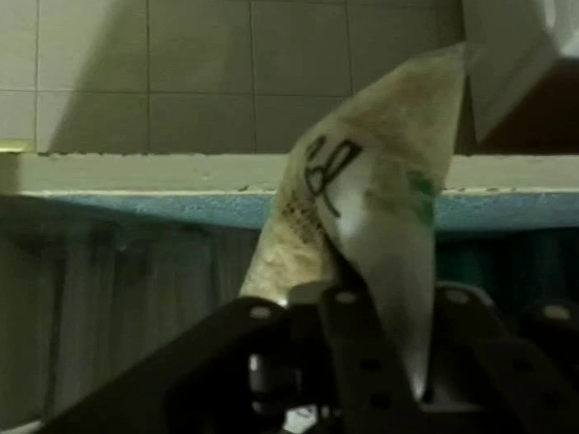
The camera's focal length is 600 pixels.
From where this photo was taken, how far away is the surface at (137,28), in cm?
62 centimetres
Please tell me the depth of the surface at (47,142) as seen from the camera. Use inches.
23 inches
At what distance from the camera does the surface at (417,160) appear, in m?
0.15 metres
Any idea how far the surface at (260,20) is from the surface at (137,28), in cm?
13 centimetres
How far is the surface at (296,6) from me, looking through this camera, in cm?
66 centimetres
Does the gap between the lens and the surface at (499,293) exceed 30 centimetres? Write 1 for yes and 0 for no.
1
